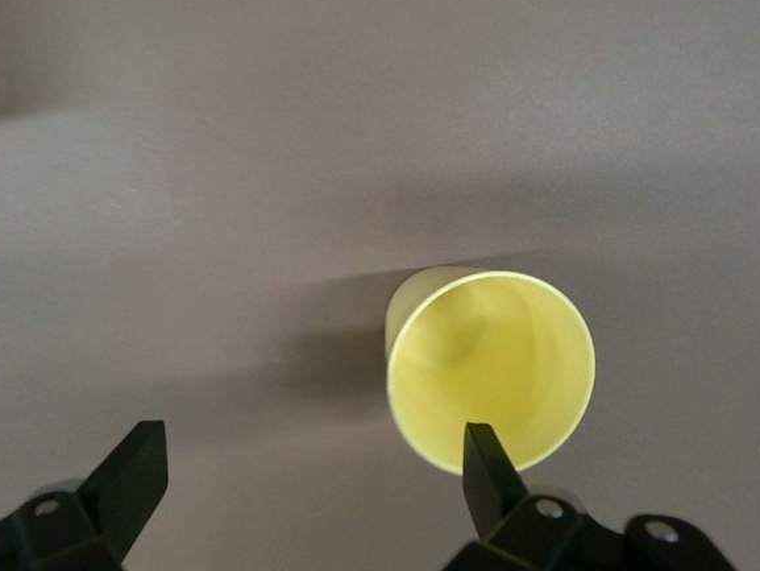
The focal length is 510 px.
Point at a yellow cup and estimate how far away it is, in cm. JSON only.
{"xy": [490, 346], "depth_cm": 24.9}
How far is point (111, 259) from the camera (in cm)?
25.0
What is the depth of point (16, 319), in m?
0.251
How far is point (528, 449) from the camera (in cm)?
19.1
